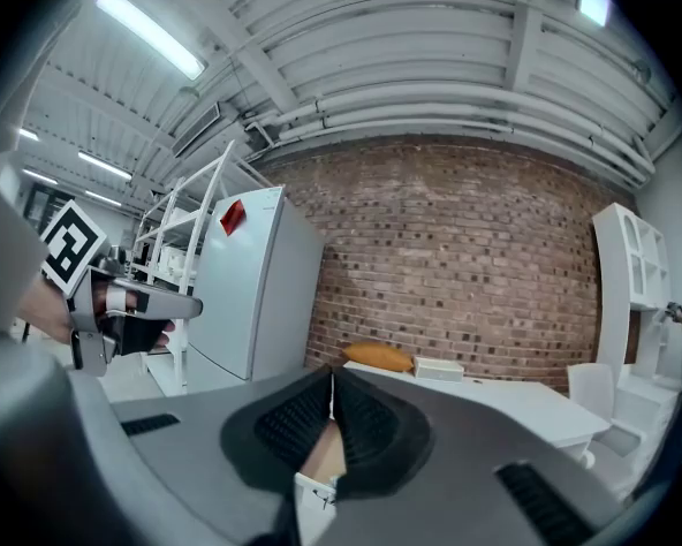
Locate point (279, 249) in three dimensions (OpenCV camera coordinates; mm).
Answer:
(-275, -107, 746)

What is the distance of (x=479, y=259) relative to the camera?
3.026 ft

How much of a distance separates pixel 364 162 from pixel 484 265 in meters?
1.187

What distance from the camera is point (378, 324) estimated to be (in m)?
1.048

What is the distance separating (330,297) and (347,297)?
125 millimetres

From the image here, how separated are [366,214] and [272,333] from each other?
38.97 inches

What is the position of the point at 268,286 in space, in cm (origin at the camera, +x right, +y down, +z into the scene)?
(-30.7, 5.5, 70.4)

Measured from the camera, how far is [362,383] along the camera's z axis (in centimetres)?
8.3

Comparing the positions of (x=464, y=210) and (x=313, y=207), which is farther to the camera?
(x=313, y=207)

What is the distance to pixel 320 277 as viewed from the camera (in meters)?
1.239

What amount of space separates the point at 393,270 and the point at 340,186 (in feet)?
2.685

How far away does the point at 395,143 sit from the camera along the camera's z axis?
4.203 feet

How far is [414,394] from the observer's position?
2.75 inches

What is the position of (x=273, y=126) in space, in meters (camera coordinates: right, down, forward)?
(-0.658, -1.480, 1.383)

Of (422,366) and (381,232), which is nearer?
(422,366)

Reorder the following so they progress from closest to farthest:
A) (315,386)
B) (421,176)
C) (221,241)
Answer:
(315,386), (221,241), (421,176)

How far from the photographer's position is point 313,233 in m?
1.044

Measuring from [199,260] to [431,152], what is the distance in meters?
1.792

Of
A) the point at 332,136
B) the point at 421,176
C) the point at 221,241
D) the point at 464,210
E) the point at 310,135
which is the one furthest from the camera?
the point at 332,136

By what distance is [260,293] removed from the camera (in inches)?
26.00

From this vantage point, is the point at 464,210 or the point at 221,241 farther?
the point at 464,210

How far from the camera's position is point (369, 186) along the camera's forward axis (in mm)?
1266

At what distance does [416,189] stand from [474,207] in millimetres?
420
